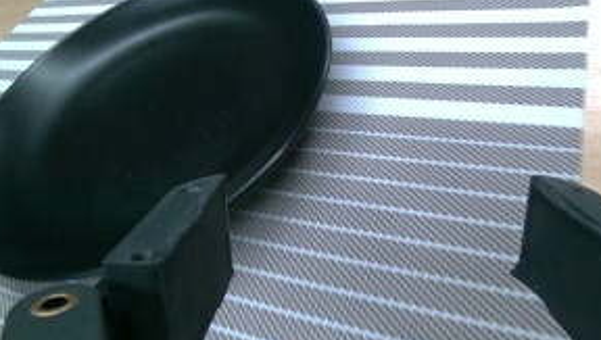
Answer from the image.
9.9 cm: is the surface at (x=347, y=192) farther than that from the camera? Yes
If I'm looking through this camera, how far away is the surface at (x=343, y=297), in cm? Approx. 17 cm
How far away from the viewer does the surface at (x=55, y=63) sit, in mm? Approx. 307 mm
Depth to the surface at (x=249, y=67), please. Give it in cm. Approx. 26 cm
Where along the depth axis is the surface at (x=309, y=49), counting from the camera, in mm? Approx. 230 mm
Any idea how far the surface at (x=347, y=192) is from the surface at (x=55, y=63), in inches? Approx. 9 in
